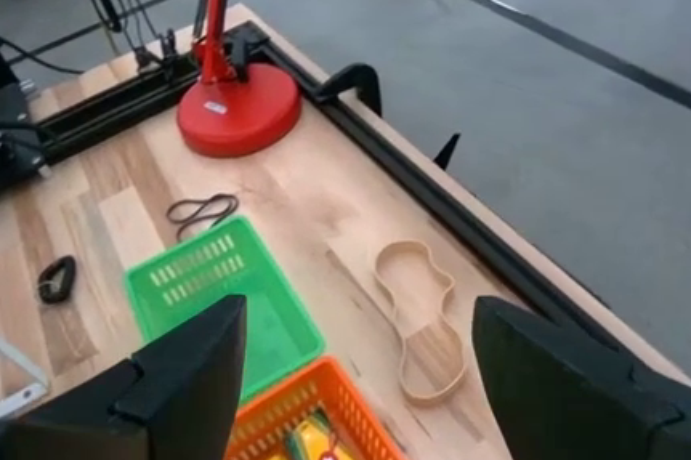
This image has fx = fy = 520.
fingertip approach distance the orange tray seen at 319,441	0.181 meters.
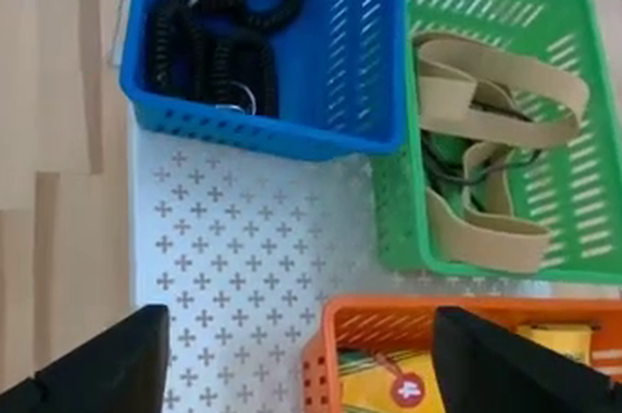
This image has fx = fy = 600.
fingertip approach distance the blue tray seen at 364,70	0.181 meters.
